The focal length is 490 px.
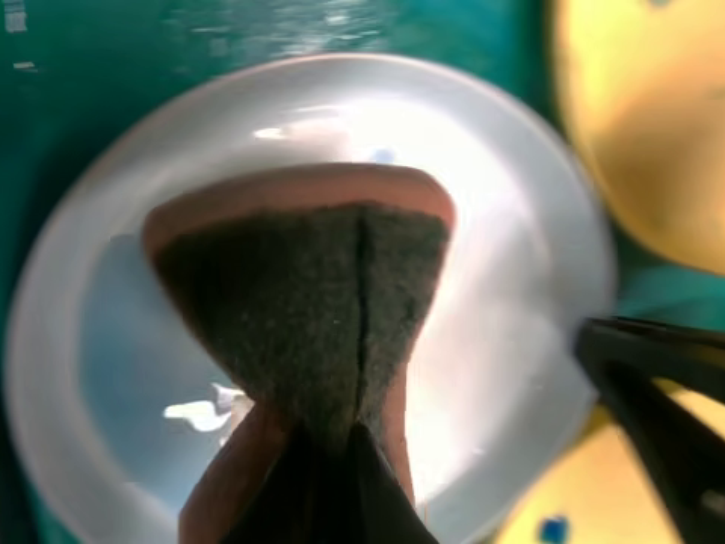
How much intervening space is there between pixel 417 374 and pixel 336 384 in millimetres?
96

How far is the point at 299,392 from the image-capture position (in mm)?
86

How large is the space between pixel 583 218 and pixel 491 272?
34mm

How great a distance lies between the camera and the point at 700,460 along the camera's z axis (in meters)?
0.152

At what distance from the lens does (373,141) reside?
0.148 meters

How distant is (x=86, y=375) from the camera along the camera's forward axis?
0.463ft

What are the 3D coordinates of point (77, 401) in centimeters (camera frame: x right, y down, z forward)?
(-8.6, 3.9, 14.2)

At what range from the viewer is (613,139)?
168mm

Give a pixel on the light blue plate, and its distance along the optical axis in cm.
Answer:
[524,304], 18.0 cm

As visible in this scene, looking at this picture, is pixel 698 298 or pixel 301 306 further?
pixel 698 298

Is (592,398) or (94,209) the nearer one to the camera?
(94,209)

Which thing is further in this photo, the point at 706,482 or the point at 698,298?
the point at 698,298

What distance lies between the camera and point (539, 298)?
0.589ft

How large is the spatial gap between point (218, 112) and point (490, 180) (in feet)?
0.283

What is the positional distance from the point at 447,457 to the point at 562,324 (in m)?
0.068

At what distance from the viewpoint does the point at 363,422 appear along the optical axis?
87mm

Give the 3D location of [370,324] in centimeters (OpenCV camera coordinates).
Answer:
(0.1, 1.0, 9.0)

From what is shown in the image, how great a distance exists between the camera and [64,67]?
0.388 feet
